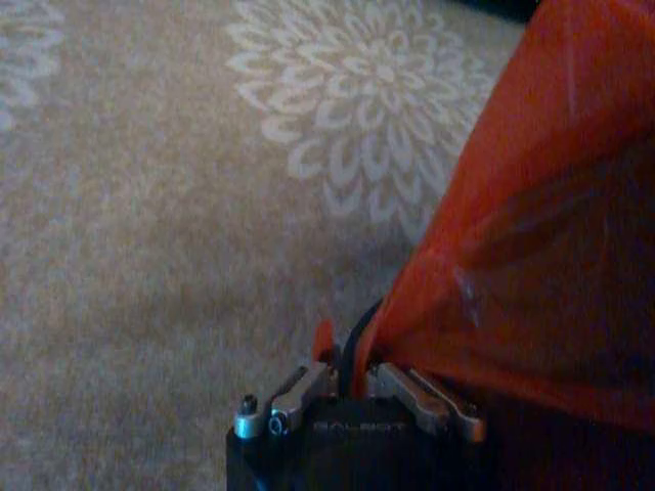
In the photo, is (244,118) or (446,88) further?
(446,88)

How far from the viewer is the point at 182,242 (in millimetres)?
297

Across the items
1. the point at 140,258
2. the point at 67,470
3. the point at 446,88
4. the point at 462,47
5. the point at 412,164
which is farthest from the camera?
the point at 462,47

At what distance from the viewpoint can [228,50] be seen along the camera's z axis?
1.355 feet

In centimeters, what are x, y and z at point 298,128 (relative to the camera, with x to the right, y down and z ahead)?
(-4.1, -10.7, 39.4)

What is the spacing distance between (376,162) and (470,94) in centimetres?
23.9

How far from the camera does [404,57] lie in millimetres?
526

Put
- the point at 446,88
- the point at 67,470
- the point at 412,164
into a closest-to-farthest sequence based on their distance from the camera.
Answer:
the point at 67,470 → the point at 412,164 → the point at 446,88

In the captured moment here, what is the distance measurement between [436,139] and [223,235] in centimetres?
30.9

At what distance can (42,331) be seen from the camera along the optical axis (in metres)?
0.24

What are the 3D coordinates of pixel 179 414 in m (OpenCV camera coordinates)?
(-0.114, 0.092, 0.246)

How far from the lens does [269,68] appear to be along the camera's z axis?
0.42 m

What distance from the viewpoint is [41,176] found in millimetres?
284

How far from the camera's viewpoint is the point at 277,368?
27.9 cm

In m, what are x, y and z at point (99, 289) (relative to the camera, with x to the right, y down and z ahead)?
(-0.184, 0.024, 0.262)

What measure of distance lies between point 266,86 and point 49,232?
247 mm

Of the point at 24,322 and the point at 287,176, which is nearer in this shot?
the point at 24,322

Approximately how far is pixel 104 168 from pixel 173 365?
0.515ft

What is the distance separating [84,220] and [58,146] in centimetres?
6.6

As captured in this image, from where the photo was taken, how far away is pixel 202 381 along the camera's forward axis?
10.21 inches

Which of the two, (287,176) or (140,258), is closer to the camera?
(140,258)

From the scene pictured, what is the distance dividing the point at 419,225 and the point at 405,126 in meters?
0.12

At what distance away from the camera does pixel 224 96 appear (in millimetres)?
380
